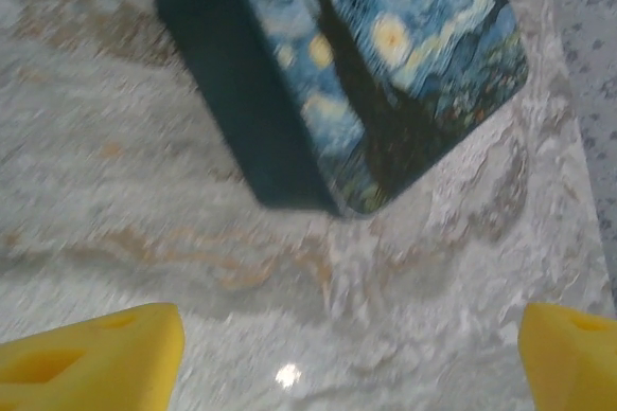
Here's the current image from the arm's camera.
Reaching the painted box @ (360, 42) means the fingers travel 0 inches to the right, 2 inches up and 4 inches forward.
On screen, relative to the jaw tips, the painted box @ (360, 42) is higher.
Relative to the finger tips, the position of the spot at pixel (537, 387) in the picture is lower.
